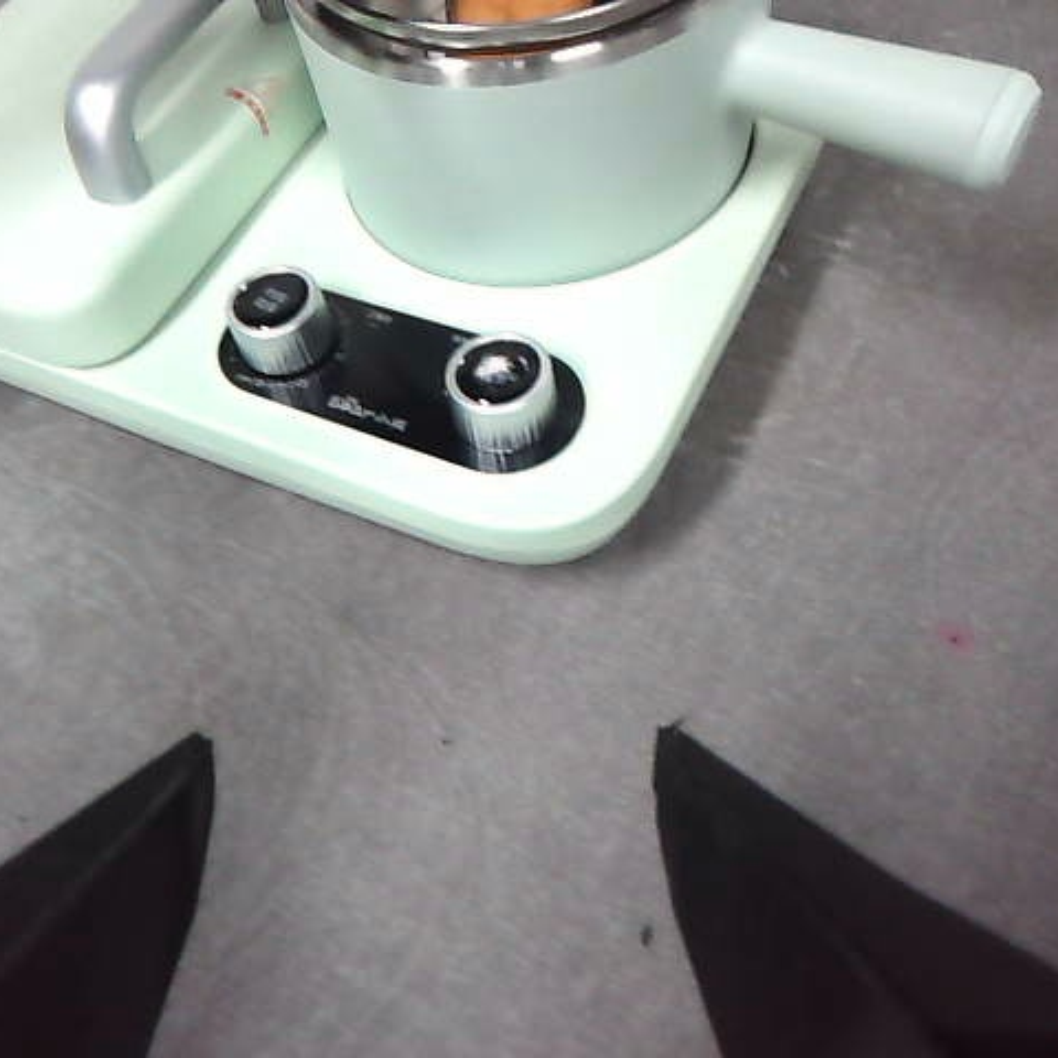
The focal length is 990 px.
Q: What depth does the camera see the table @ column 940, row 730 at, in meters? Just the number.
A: 0.297
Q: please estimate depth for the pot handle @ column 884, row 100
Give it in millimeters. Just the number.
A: 278
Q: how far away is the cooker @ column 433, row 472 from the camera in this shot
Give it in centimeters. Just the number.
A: 30.9
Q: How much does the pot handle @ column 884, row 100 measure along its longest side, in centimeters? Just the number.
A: 8.3
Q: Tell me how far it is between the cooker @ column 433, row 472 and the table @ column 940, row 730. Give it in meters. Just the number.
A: 0.170
